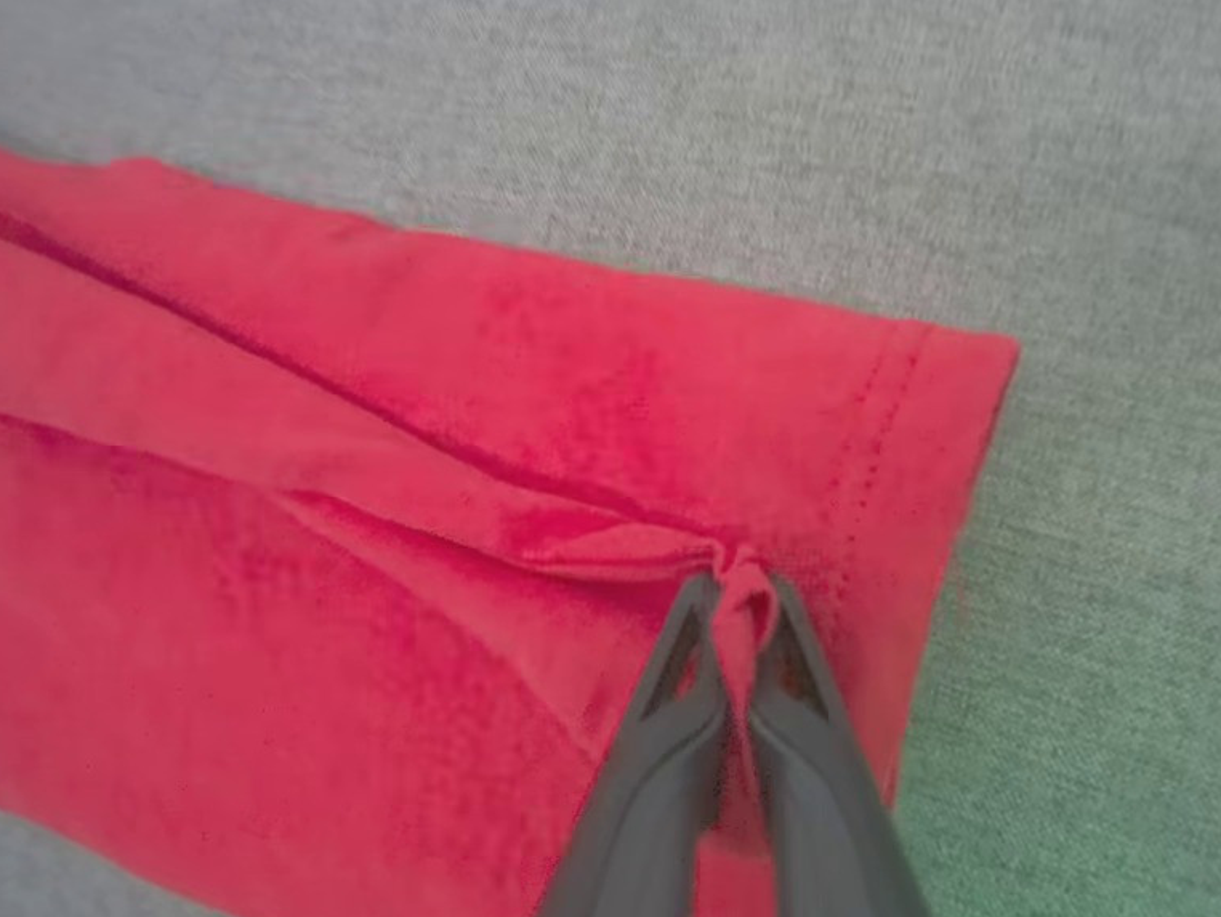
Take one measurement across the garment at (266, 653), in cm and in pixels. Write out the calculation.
Actual span ≈ 12.7 cm
Endpoints: (214, 906), (358, 218)
Apparent span = √((358 - 214)² + (906 - 218)²) = 703 px
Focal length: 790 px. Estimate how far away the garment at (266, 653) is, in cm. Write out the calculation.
Depth = focal length · actual span / apparent span = 790 · 12.7 / 703 = 14.3 cm
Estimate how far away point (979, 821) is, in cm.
11.9
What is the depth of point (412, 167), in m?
0.158
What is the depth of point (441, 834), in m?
0.128
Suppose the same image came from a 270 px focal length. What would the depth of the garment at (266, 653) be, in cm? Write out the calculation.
Depth = focal length · actual span / apparent span = 270 · 12.7 / 703 = 4.9 cm
